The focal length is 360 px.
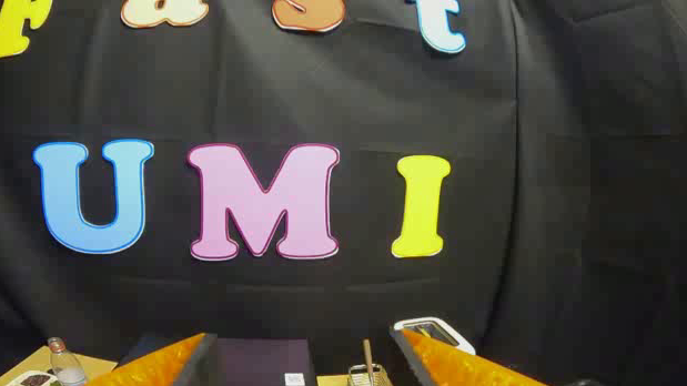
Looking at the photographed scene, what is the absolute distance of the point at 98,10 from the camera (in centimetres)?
70.0

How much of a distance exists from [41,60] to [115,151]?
15.84 inches

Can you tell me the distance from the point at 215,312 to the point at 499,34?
1318 millimetres

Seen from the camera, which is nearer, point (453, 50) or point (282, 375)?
point (282, 375)

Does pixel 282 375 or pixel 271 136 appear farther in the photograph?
pixel 271 136

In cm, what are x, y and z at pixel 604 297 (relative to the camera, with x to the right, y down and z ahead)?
(80.0, 36.5, 84.8)

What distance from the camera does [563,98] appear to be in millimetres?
999

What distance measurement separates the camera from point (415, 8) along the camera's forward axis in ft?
3.192

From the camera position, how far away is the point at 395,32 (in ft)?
3.101

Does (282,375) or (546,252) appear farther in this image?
(546,252)

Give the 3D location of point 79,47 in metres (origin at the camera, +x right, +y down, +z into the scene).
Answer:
(-0.684, -0.442, 0.695)

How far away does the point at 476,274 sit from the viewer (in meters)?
1.032

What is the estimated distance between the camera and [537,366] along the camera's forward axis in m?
0.970

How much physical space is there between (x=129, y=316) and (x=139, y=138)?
0.519 metres

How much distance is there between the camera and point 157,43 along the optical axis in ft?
2.504

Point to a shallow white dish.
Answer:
[31,381]

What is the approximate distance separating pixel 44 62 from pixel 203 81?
18.82 inches

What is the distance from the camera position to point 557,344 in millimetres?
942
